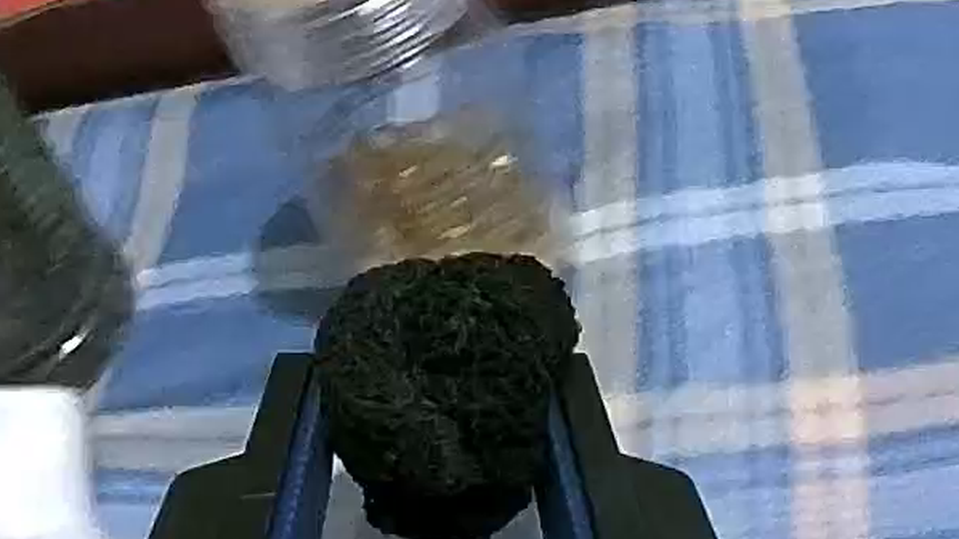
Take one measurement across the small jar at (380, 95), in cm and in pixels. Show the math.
Physical size ≈ 3.8 cm
Opposite edges: (287, 140), (504, 38)
Size in pixels = √((504 − 287)² + (140 − 38)²) = 240 px
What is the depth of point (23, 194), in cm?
18.5
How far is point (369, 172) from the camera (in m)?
0.16
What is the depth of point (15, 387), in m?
0.19
